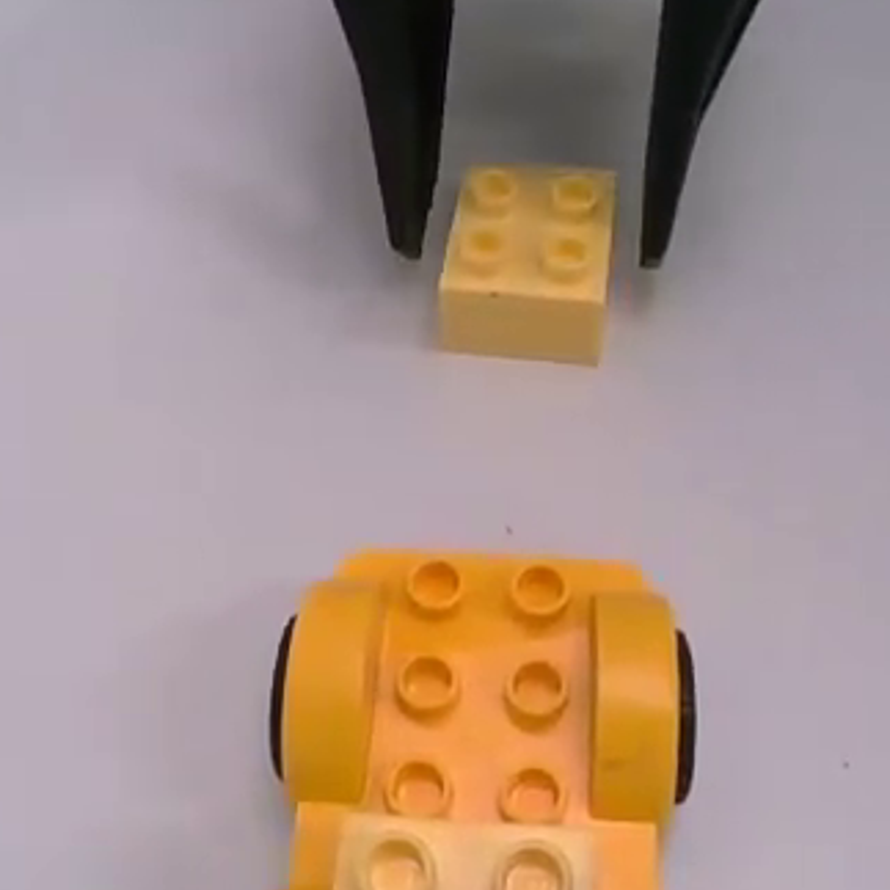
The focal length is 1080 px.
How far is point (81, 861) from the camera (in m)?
0.169
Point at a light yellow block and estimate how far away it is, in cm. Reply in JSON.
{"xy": [527, 257], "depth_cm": 21.0}
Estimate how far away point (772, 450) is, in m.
0.205
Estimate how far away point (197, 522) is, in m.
0.201
